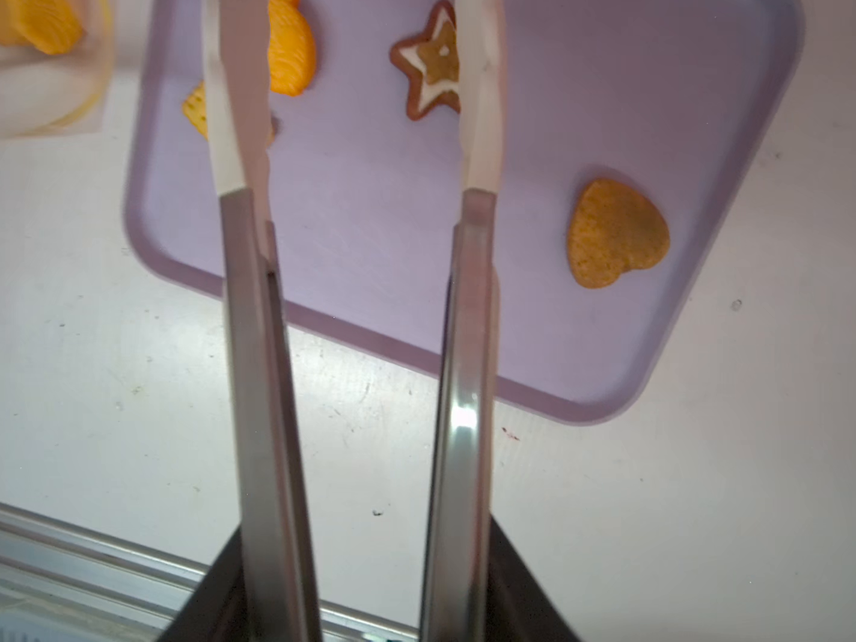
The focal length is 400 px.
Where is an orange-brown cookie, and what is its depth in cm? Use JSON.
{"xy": [616, 237], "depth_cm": 21.3}
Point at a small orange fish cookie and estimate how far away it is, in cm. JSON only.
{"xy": [291, 54], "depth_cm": 20.9}
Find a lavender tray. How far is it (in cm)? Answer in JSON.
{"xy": [656, 29], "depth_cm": 20.5}
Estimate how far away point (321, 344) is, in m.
0.256
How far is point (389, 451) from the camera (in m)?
0.265
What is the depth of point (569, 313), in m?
0.234
